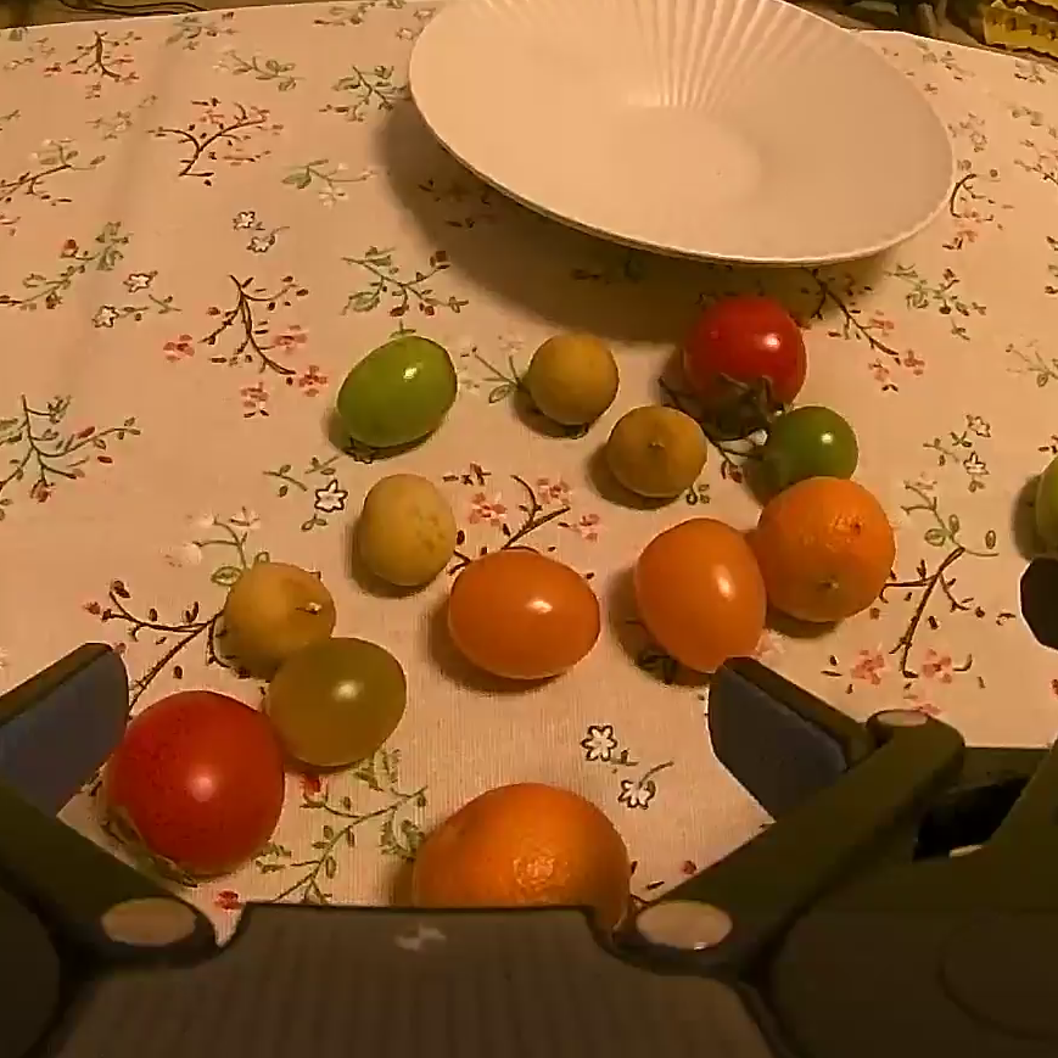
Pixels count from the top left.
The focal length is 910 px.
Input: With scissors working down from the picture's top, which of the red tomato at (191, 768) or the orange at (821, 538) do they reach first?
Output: the orange
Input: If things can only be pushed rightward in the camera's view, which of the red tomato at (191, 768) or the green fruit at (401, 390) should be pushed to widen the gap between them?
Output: the green fruit
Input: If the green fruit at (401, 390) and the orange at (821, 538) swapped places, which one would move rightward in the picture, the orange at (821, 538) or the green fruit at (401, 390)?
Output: the green fruit
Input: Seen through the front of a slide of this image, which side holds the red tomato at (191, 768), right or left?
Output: left
